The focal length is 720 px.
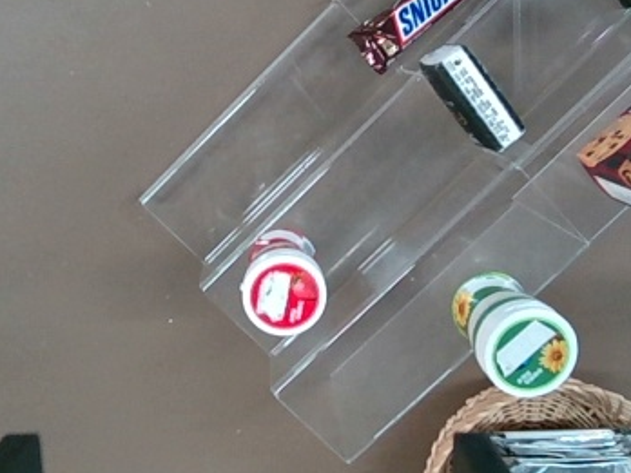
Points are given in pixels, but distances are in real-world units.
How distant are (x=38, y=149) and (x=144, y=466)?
11.43 inches

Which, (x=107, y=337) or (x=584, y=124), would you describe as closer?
(x=584, y=124)

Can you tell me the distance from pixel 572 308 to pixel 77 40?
18.36 inches

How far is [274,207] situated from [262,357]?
13.5cm

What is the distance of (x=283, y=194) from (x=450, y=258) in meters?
0.149

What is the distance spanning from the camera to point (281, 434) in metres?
0.642

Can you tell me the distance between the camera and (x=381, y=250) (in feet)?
2.005

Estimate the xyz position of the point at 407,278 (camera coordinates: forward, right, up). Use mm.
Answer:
(590, 74, -34)

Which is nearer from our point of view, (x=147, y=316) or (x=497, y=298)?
(x=497, y=298)

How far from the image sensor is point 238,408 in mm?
636

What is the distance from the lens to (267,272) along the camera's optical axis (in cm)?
42.0

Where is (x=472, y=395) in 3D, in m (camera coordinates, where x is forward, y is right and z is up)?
(0.645, 0.137, -0.139)

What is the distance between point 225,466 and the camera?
647mm

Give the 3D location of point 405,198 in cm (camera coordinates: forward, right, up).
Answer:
(60.4, 7.5, 3.2)

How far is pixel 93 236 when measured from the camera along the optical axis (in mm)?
597

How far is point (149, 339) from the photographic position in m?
0.619

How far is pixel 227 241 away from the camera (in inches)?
23.48

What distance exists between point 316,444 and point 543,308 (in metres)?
0.314

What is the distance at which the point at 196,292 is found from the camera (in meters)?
0.614

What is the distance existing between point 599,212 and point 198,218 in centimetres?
30.7

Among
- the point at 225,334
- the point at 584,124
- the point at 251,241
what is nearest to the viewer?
the point at 584,124

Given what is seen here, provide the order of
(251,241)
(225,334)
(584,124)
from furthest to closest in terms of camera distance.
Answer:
(225,334) → (251,241) → (584,124)

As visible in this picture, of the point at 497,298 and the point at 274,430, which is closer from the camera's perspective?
the point at 497,298
